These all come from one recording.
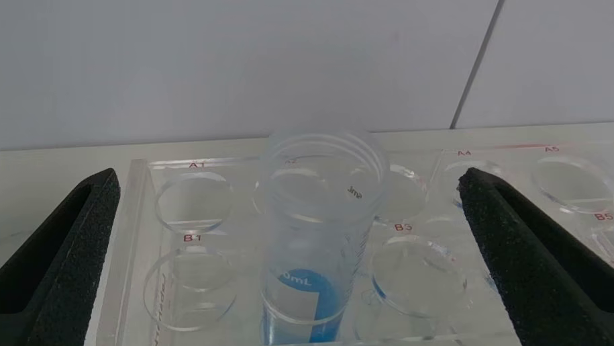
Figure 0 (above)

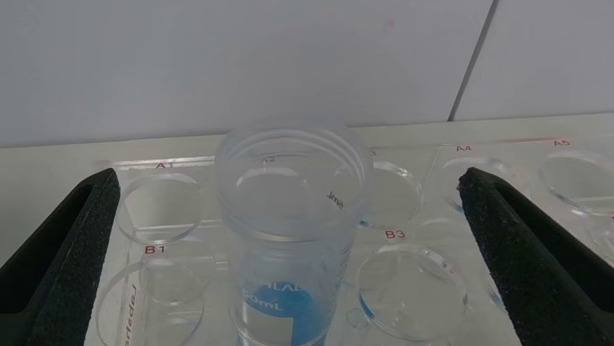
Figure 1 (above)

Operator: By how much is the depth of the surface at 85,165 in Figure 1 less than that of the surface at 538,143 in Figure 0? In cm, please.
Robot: 7.6 cm
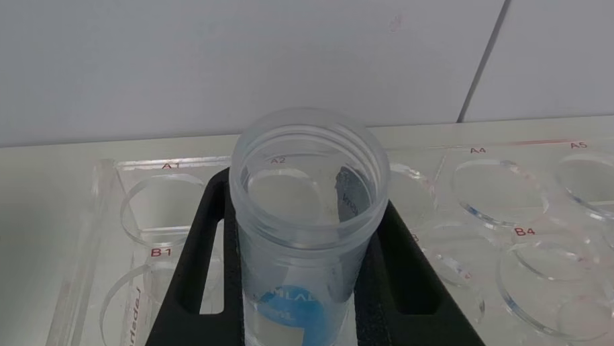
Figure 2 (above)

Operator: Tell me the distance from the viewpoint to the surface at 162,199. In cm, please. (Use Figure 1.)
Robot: 23.0 cm
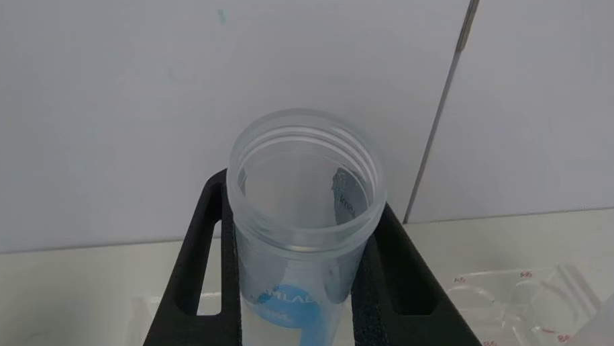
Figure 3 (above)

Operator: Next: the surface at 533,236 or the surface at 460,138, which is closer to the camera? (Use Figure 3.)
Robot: the surface at 460,138
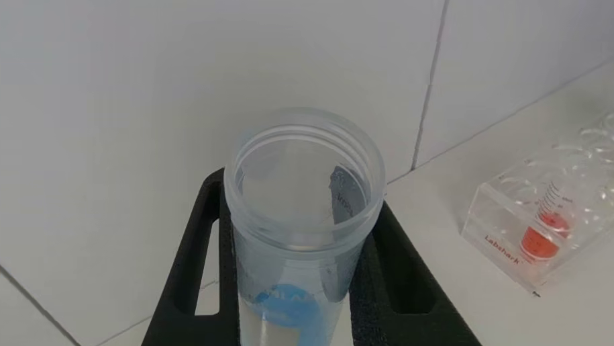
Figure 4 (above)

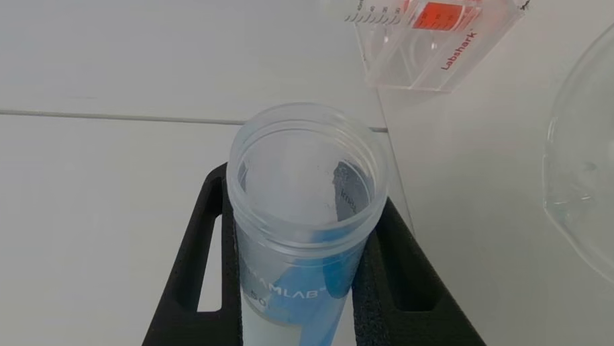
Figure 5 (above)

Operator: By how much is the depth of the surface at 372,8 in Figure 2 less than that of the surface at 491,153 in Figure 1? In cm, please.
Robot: 4.7 cm
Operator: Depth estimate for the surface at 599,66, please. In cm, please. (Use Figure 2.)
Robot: 28.5 cm
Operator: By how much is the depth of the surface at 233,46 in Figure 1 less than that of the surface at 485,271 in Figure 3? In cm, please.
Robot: 11.0 cm
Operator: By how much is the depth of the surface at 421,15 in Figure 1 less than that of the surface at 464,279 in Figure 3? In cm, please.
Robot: 9.6 cm
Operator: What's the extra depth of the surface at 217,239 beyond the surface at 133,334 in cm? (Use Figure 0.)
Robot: 3.3 cm
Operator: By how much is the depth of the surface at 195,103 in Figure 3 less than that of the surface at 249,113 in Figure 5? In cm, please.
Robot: 17.3 cm
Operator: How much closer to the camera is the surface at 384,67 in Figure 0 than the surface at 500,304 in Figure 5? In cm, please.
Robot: 5.8 cm
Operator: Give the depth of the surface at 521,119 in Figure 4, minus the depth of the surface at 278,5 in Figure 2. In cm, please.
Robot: 37.4 cm
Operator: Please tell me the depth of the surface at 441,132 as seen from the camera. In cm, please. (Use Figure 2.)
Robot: 28.8 cm
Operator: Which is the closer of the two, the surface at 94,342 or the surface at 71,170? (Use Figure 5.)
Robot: the surface at 94,342
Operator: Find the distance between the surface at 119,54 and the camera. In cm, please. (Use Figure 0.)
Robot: 24.1 cm
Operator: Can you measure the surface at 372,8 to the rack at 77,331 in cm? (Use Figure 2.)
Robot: 21.6 cm
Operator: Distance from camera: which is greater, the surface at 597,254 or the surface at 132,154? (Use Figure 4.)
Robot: the surface at 597,254
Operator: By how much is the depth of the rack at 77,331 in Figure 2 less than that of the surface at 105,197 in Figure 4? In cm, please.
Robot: 10.3 cm
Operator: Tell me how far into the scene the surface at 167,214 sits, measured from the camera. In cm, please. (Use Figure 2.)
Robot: 22.2 cm
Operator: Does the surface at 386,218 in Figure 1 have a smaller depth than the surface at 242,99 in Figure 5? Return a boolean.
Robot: true
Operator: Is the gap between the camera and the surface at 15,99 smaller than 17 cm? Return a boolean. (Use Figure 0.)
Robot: false
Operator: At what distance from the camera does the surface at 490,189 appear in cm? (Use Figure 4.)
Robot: 41.6 cm
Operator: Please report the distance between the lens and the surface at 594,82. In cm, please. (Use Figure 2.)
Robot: 29.4 cm
